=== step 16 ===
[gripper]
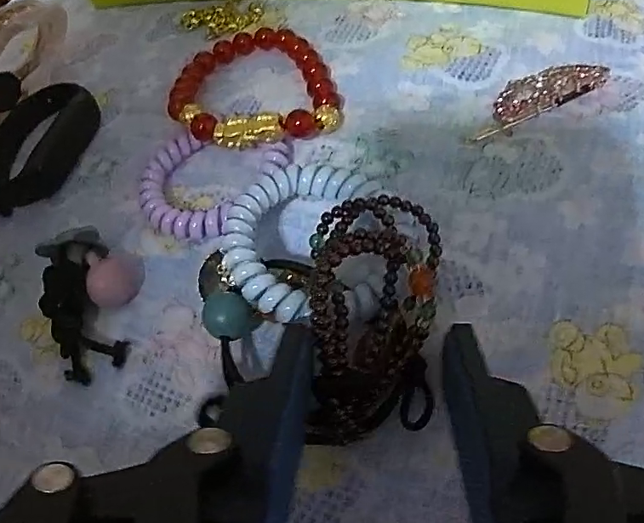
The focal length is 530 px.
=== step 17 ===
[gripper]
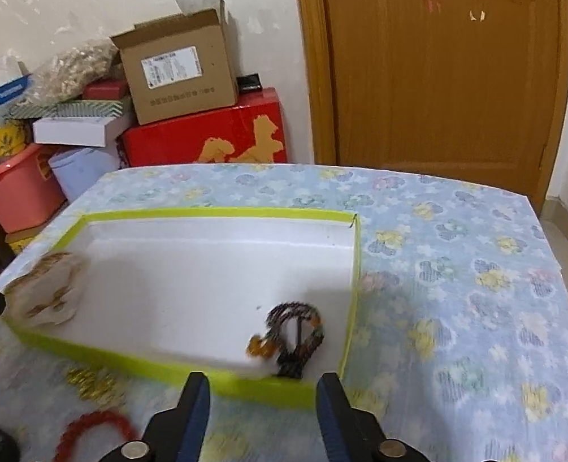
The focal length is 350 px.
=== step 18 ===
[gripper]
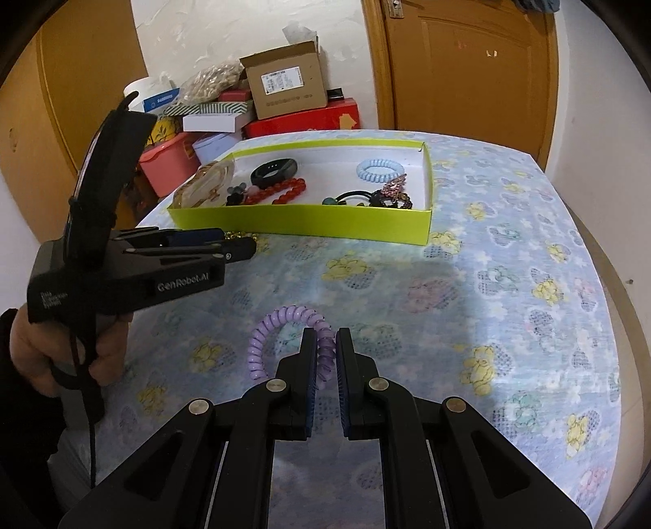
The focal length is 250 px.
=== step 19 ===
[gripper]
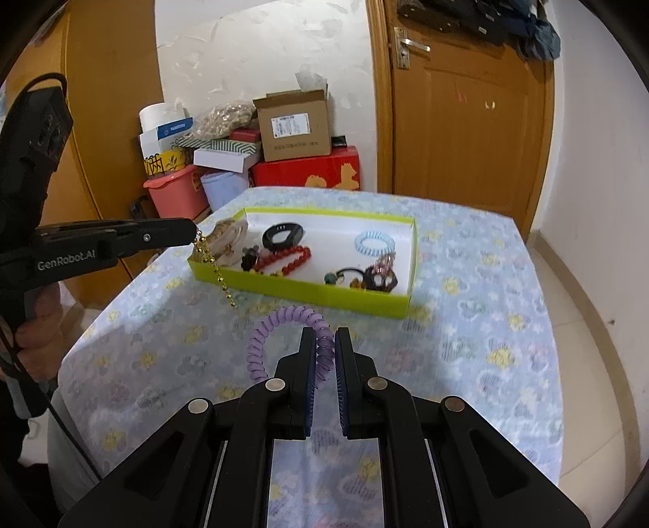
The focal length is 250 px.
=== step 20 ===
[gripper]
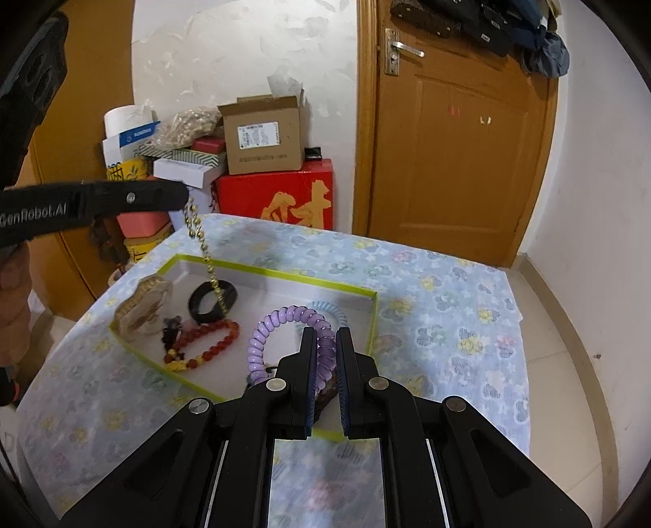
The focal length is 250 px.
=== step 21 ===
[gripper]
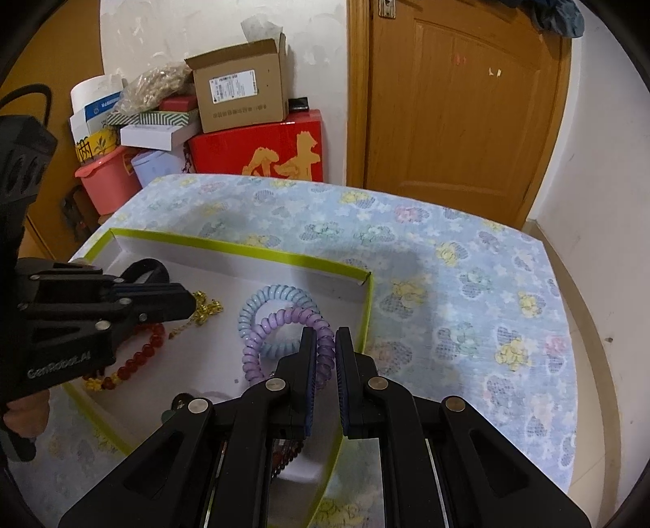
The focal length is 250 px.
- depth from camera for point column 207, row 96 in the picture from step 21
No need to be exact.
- approx. 0.50 m
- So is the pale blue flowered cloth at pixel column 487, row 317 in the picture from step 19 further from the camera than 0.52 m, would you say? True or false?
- false
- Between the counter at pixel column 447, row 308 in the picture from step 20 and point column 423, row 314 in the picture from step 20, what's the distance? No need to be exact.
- approx. 0.04 m
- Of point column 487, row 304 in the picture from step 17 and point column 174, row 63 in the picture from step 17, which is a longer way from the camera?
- point column 174, row 63 in the picture from step 17
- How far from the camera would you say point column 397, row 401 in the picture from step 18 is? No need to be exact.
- approx. 0.07 m
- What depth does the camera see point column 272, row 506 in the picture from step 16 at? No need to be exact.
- approx. 0.07 m
